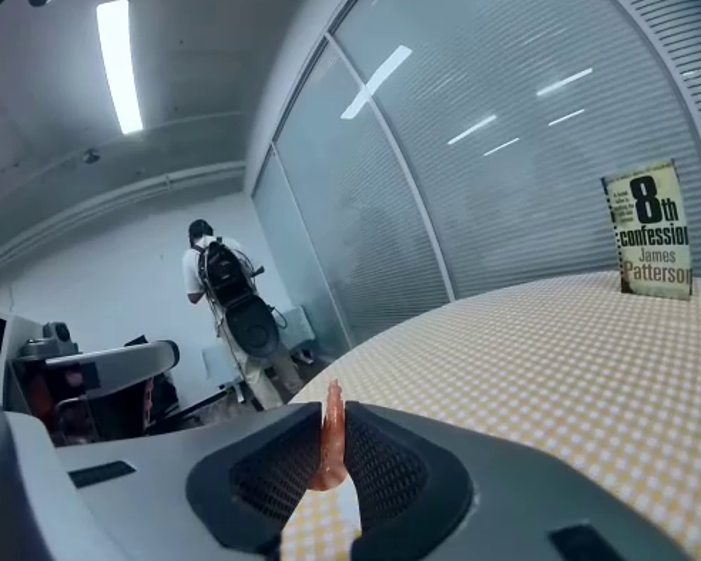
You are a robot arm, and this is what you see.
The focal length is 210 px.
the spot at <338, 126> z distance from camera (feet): 3.8
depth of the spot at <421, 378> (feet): 1.2
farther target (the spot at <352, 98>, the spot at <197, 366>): spot at <197, 366>
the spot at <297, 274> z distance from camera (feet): 7.5
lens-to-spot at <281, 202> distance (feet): 6.7
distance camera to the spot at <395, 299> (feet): 4.3
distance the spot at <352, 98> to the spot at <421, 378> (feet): 4.4
